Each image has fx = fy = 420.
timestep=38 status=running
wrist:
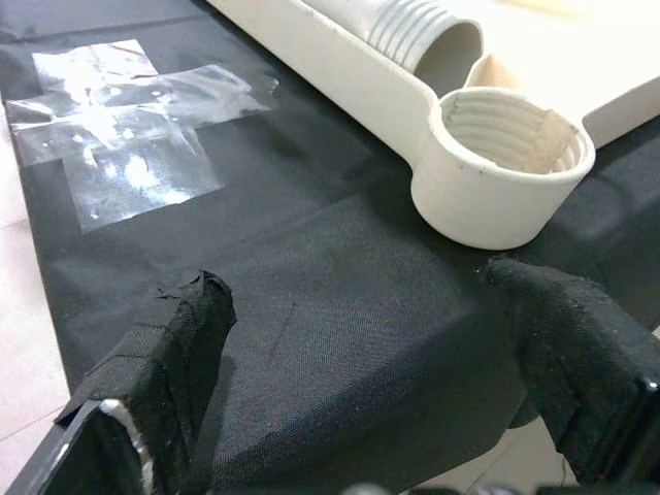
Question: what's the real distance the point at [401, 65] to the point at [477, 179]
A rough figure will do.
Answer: 3 inches

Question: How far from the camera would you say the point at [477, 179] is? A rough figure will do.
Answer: 6 inches

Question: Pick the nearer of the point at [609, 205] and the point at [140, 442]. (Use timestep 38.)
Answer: the point at [140, 442]

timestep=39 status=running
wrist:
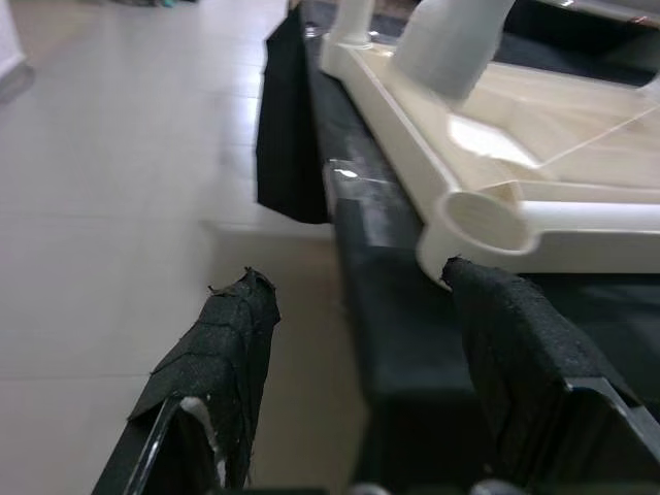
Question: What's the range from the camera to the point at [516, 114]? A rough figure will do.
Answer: 17 inches

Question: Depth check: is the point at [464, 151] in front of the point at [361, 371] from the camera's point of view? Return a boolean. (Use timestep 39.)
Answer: false

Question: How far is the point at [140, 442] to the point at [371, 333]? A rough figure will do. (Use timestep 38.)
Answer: 4 inches

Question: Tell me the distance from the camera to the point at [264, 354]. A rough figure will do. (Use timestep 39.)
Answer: 4 inches

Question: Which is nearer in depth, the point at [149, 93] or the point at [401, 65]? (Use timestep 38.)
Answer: the point at [401, 65]

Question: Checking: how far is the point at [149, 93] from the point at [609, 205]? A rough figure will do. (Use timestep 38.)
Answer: 10 inches

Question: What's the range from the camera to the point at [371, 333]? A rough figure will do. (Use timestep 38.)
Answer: 6 inches

